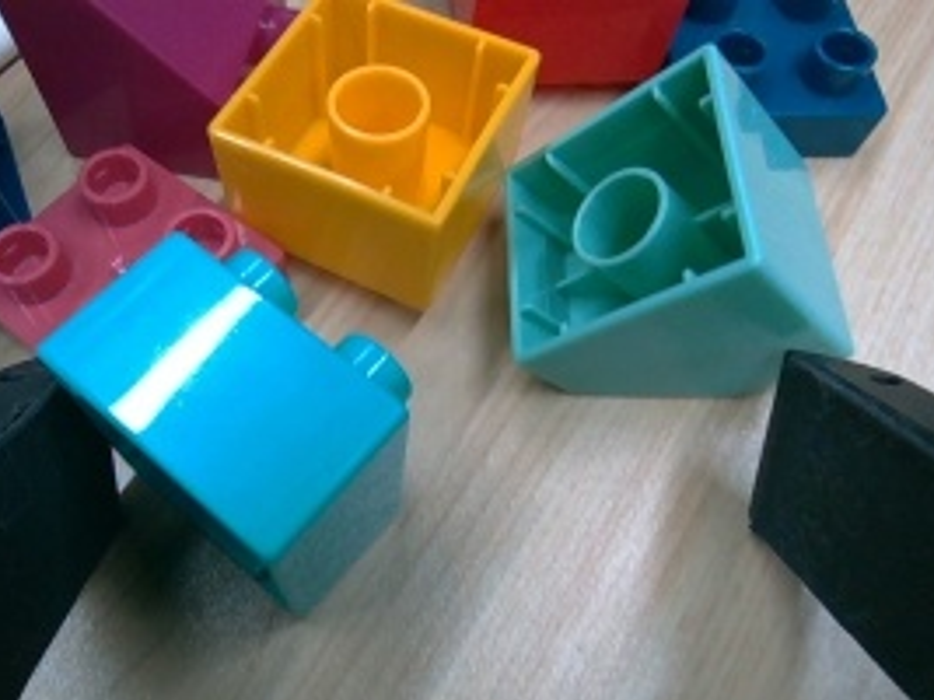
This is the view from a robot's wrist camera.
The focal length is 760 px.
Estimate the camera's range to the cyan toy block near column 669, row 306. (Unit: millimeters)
Approximately 86 mm.
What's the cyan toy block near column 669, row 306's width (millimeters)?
Approximately 41 mm.
